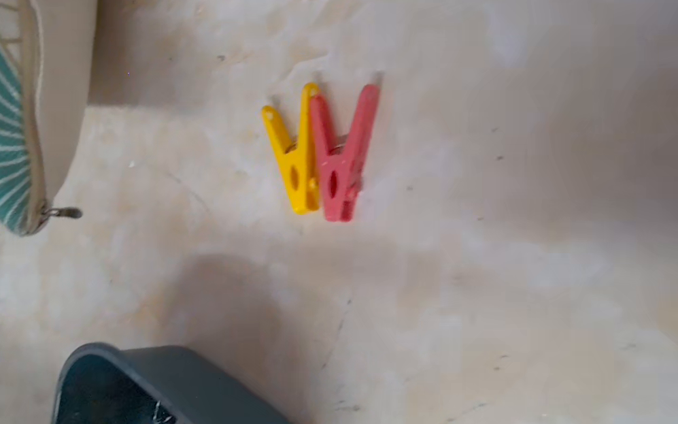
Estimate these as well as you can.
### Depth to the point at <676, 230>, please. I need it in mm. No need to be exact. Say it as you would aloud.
one hundred sixty-seven millimetres

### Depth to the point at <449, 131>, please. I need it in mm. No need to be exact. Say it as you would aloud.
two hundred two millimetres

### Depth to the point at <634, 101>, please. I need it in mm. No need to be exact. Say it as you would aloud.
one hundred seventy-six millimetres

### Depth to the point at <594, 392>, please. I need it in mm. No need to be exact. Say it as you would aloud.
one hundred seventy-one millimetres

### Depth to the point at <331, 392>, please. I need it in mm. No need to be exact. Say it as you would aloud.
two hundred eighteen millimetres

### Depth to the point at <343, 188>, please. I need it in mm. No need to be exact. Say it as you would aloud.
two hundred ten millimetres

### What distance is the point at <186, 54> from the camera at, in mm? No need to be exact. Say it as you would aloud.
two hundred seventy-nine millimetres

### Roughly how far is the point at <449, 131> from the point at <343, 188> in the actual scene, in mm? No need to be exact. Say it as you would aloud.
forty-six millimetres

